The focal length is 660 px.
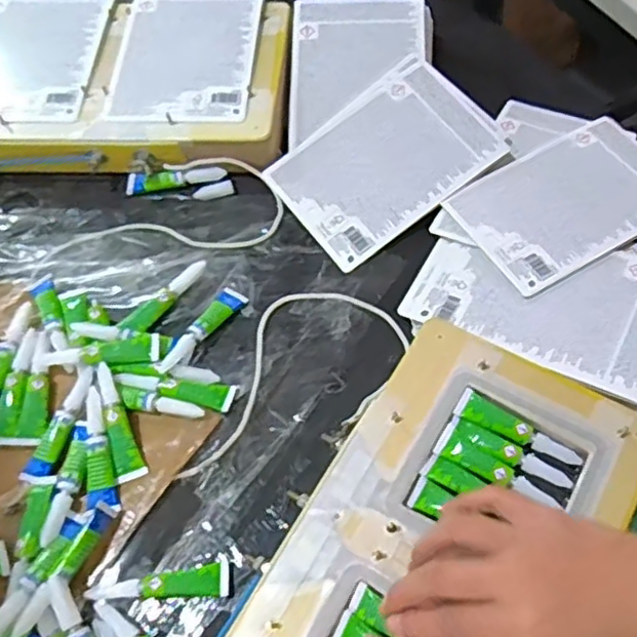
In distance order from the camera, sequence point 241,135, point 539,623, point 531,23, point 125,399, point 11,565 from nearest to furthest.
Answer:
point 539,623, point 11,565, point 125,399, point 241,135, point 531,23

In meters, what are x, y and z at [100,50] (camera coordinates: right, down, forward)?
(-0.180, -0.225, 0.602)

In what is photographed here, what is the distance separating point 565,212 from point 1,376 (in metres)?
0.418

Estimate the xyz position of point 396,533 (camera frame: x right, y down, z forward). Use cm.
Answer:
(4.6, 12.4, 37.3)

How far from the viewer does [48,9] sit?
64.0 centimetres

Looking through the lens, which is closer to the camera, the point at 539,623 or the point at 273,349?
the point at 539,623

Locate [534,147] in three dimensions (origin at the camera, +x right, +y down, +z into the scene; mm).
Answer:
(180, -142, 534)

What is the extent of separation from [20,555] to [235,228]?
27.0 cm

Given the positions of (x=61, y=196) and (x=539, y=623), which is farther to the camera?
(x=61, y=196)

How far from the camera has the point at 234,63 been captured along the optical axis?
0.575 m

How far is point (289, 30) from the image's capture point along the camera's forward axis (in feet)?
1.956

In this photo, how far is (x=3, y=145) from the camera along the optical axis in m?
0.573

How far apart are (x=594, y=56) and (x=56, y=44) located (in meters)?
0.544

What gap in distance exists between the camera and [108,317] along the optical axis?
1.656 feet

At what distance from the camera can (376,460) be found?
39.8cm

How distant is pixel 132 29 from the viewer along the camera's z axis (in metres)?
0.607

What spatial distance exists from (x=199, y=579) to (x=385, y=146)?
13.77 inches

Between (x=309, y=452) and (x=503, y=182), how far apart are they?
0.257m

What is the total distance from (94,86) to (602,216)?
1.383 feet

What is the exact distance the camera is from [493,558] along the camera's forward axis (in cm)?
30.7

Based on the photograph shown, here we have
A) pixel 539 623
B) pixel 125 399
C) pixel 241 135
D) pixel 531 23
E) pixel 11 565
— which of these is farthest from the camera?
pixel 531 23

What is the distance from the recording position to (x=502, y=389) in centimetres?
40.7
